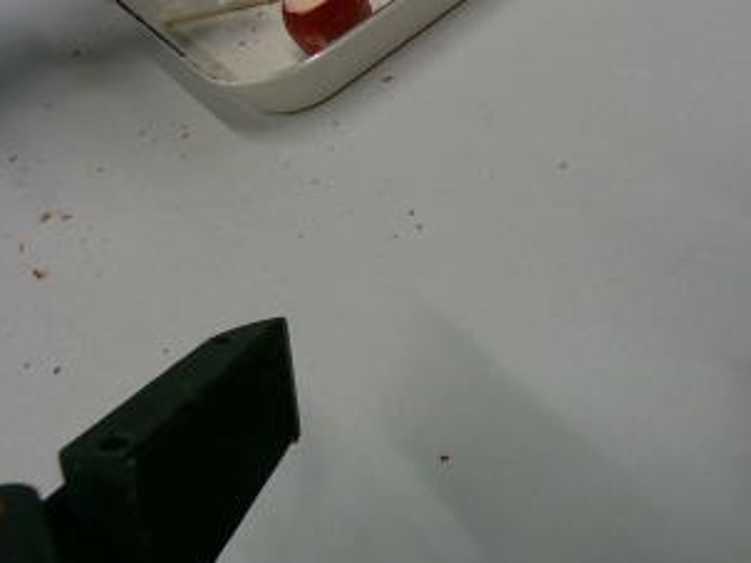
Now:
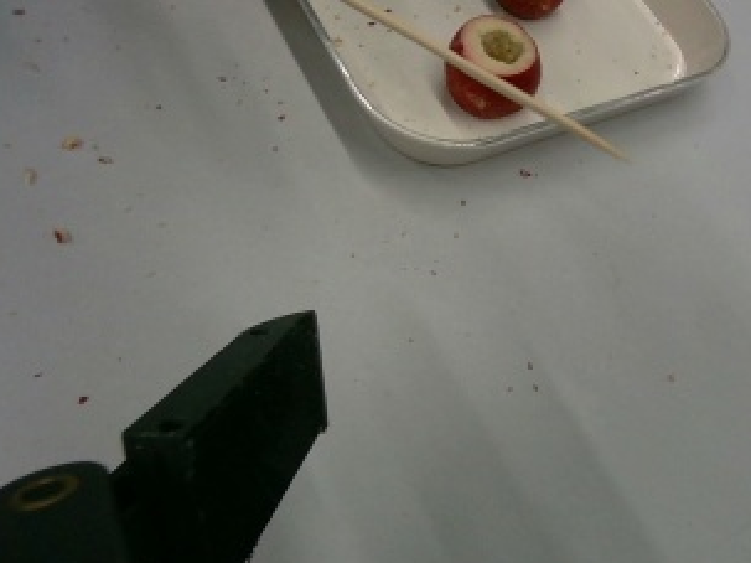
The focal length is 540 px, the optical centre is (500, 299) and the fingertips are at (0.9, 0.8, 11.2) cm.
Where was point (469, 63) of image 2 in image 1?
[295, 0]
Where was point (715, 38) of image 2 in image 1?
out of view
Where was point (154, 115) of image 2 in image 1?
[97, 176]
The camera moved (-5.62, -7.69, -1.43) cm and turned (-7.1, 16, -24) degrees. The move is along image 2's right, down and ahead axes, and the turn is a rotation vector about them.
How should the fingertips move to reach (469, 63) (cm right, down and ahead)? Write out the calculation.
Same point in image 1: (295, 0)
Lens distortion: small
Corrected for the turn = (295, 0) rotated by (7.1, -16, 24) degrees = (271, -250)
Disparity in y = -250 − 63 = -313 px
Pixels from centre = -250 − 299 = -549 px
Depth = (focal length × move down − pixels from centre × move ahead) / disparity = (540 × (-7.69) − (-549) × (-1.43)) / (-313) = (-4152.6 − 785.07) / (-313) = -4937.67 / (-313) = 15.8 cm
Right of the camera = (x − centre x) × depth / focal length = (469 − 500) × 15.8 / 540 = -0.9 cm
Down from the camera = (y − centre y) × depth / focal length = (63 − 299) × 15.8 / 540 = -6.9 cm
From the fingertips = (right, down, depth) − fingertips = (-0.9, -6.9, 15.8) − (0.9, 0.8, 11.2) = (-1.8, -7.7, 4.6) cm
Between the fingers? no
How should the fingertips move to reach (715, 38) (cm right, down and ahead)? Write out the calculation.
Same point in image 1: out of view, so can't triangulate
Estimated depth ≈ 20.7 cm
Right of the camera = (x − centre x) × depth / focal length = (715 − 500) × 20.7 / 540 = 8.2 cm
Down from the camera = (y − centre y) × depth / focal length = (38 − 299) × 20.7 / 540 = -10.0 cm
From the fingertips = (right, down, depth) − fingertips = (8.2, -10.0, 20.7) − (0.9, 0.8, 11.2) = (7.3, -10.8, 9.5) cm
Between the fingers? no
